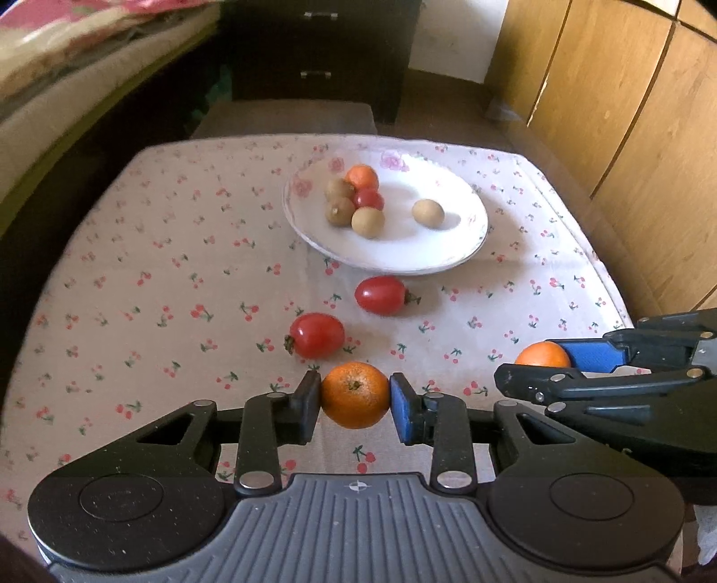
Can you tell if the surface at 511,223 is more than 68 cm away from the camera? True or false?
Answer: False.
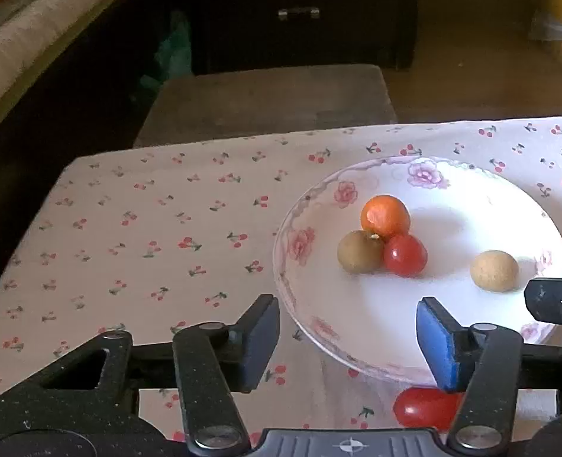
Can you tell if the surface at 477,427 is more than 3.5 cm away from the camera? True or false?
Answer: True.
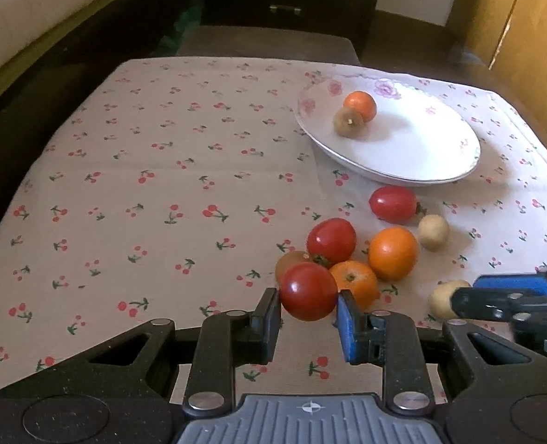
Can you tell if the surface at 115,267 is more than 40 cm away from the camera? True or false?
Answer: False.
